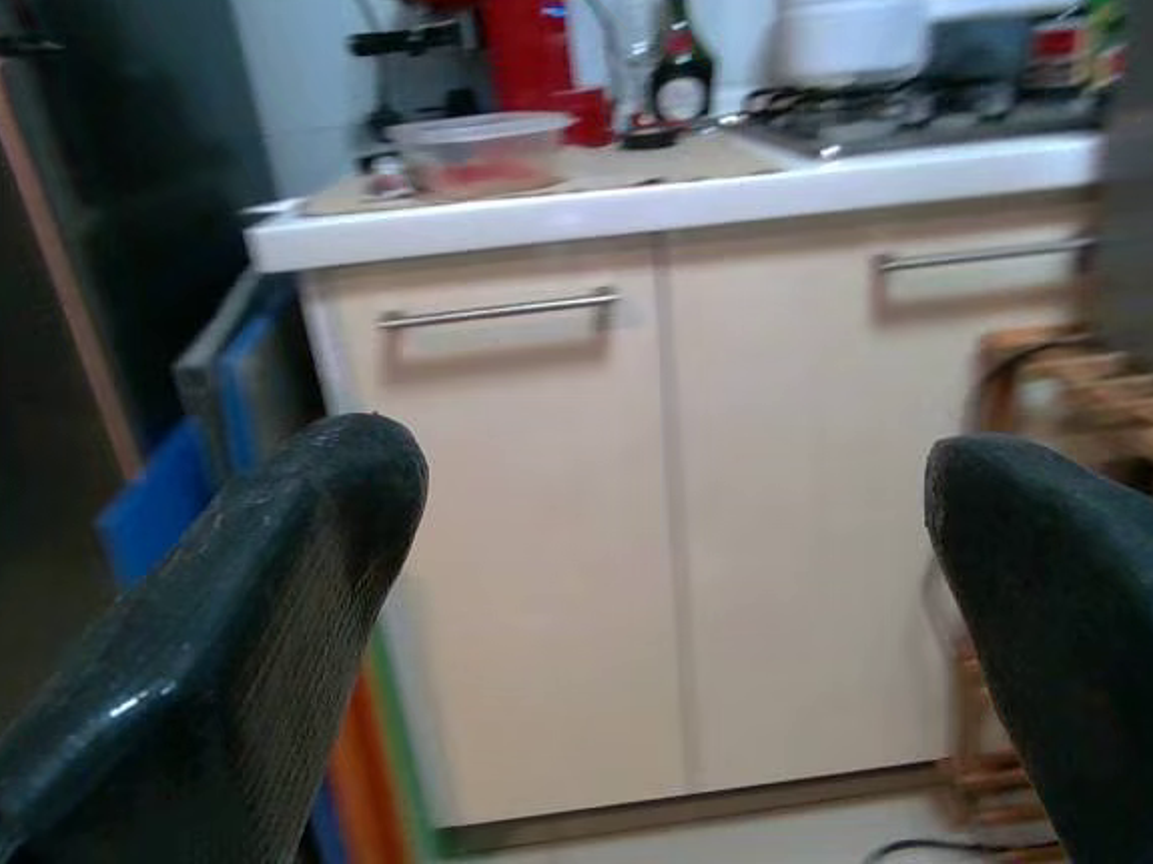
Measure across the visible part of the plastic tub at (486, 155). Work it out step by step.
Real span: about 13.4 cm
Edge pixels: (407, 164), (558, 147)
Span in pixels = sqrt((558 - 407)^2 + (164 - 147)^2) = 152 px
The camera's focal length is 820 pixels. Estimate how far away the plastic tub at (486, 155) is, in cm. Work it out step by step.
Distance = focal length * real span / span in pixels = 820 * 13.4 / 152 = 72.3 cm
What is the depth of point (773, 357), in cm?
77.2
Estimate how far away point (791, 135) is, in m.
0.830
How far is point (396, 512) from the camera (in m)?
0.097
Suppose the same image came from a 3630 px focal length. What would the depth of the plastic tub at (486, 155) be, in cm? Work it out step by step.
Distance = focal length * real span / span in pixels = 3630 * 13.4 / 152 = 320.0 cm
